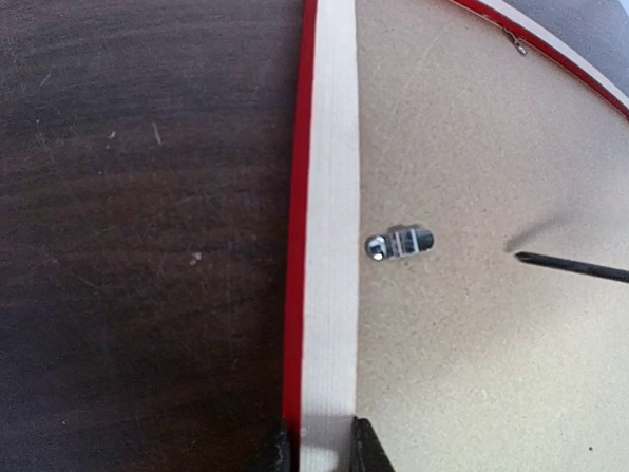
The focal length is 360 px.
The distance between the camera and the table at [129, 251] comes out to 96 mm.
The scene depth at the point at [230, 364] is 99 mm.
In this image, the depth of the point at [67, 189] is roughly 92 mm.
